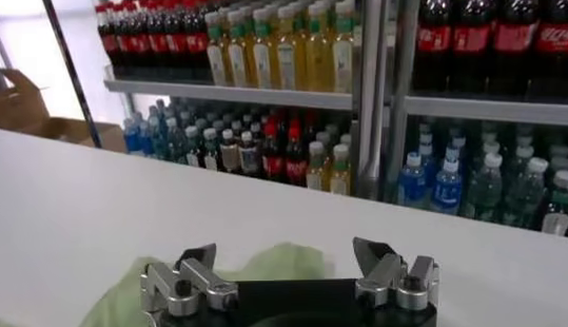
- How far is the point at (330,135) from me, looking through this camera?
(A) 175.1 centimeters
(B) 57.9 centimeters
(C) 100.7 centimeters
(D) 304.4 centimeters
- (C) 100.7 centimeters
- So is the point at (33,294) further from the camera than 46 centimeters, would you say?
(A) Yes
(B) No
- (B) No
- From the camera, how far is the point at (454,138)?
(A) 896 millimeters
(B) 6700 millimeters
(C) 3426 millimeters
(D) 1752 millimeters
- (A) 896 millimeters
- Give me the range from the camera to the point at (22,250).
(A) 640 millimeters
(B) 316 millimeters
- (B) 316 millimeters
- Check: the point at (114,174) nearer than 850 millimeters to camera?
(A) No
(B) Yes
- (B) Yes
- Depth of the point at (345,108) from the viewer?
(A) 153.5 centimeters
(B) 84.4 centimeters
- (B) 84.4 centimeters
